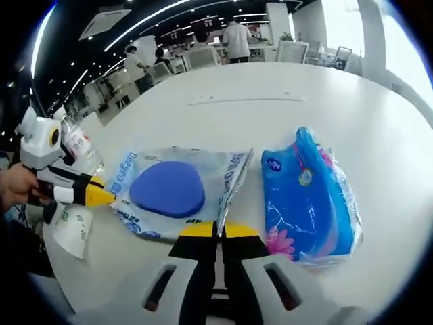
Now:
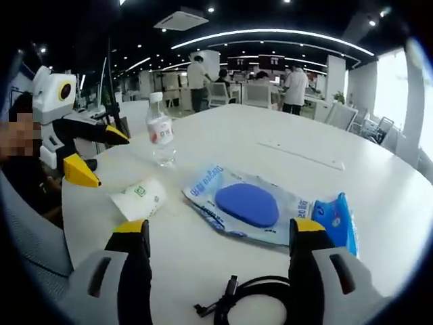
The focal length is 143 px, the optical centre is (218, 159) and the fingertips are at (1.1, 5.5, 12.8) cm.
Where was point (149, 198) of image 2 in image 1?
[72, 220]
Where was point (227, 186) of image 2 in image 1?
[141, 174]
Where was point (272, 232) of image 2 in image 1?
[196, 222]
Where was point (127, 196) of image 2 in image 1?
[59, 226]
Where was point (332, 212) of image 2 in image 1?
[296, 162]
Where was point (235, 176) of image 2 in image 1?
[149, 158]
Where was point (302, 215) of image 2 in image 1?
[229, 181]
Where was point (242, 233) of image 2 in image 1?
[155, 233]
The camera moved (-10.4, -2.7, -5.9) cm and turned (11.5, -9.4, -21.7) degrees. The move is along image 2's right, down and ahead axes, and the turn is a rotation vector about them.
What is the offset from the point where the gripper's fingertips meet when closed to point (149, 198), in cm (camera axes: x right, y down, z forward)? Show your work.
Match in image 1: (72, 220)
Lens distortion: too large to triangulate
Estimated depth ≈ 18.9 cm
Right of the camera ≈ -10.3 cm
Down from the camera ≈ 5.7 cm
Offset = (right, down, depth) - fingertips = (-10.3, 5.7, 18.9) - (1.1, 5.5, 12.8) = (-11.4, 0.2, 6.1) cm
Would the fingertips close on that exact spot? no
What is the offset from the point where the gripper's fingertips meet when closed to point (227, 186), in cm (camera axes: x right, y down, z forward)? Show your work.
Match in image 1: (141, 174)
Lens distortion: too large to triangulate
Estimated depth ≈ 25.8 cm
Right of the camera = (x - centre x) * depth / focal length = (227 - 218) * 25.8 / 143 = 1.6 cm
Down from the camera = (y - centre y) * depth / focal length = (186 - 159) * 25.8 / 143 = 4.9 cm
Offset = (right, down, depth) - fingertips = (1.6, 4.9, 25.8) - (1.1, 5.5, 12.8) = (0.5, -0.6, 13.0) cm
Would the fingertips close on that exact spot? no
